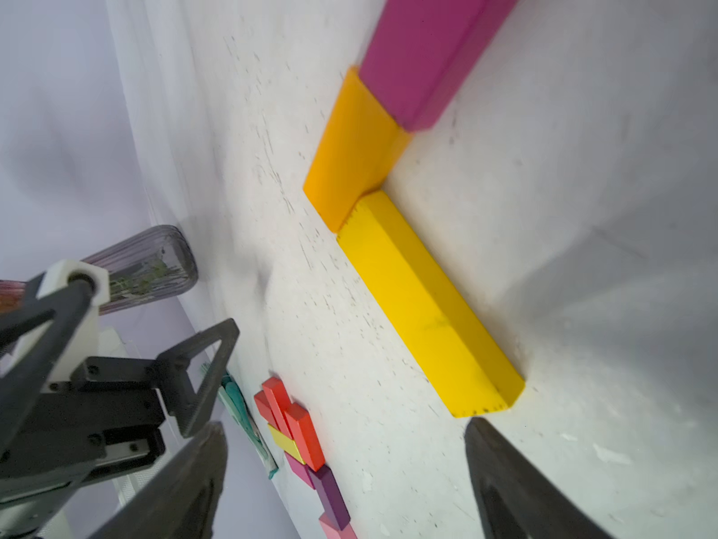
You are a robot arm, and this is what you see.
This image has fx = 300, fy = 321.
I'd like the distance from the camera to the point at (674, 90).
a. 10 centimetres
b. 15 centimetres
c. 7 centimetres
c
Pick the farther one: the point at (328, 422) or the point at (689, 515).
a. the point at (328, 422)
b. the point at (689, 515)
a
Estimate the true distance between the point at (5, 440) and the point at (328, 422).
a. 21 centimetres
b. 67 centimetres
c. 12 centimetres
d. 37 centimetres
a
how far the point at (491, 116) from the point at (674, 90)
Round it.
4 centimetres.
